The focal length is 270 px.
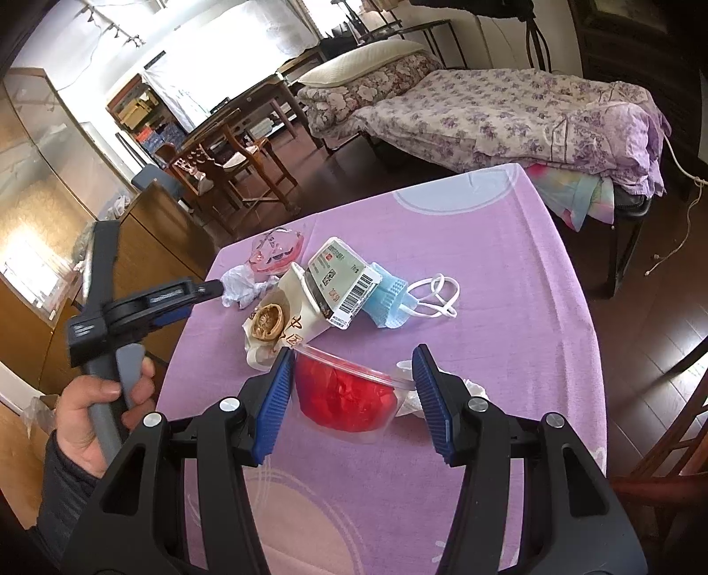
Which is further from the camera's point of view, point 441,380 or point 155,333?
point 155,333

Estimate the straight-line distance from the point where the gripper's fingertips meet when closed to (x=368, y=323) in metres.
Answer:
0.087

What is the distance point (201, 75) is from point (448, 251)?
3571mm

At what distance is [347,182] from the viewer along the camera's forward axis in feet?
4.613

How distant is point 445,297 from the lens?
0.199 metres

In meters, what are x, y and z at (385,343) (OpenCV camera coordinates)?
(0.022, 0.045, 0.199)

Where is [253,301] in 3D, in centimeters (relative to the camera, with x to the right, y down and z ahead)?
(-12.0, 2.2, 30.5)

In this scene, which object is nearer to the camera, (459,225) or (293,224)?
(459,225)

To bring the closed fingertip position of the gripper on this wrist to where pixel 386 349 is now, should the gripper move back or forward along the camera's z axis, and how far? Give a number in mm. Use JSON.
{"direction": "forward", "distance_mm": 66}

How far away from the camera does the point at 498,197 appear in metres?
0.232

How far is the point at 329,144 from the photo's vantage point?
1724 mm

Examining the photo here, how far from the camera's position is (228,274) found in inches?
11.97

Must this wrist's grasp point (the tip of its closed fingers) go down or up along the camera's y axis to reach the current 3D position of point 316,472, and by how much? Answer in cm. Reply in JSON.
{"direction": "down", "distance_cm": 9.8}

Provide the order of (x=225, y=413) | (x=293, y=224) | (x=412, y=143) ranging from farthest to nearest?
(x=412, y=143) > (x=293, y=224) > (x=225, y=413)

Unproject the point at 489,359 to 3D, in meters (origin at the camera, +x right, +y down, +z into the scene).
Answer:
(0.087, 0.049, 0.156)

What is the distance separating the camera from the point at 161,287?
173 mm

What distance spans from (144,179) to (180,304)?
9.363 feet

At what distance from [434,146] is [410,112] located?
0.707 feet

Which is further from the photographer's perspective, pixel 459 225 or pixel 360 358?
pixel 459 225

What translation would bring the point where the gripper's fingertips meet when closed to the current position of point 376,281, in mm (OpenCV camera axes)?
(13, -38, 45)

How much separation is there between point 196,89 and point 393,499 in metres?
3.679

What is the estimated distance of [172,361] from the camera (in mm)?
324

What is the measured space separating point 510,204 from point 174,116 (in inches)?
144.95

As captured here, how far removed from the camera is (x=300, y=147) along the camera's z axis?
7.211 ft

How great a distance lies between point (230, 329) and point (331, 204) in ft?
3.742

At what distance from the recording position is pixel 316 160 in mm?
1812

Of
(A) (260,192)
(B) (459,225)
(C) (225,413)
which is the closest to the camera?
(C) (225,413)
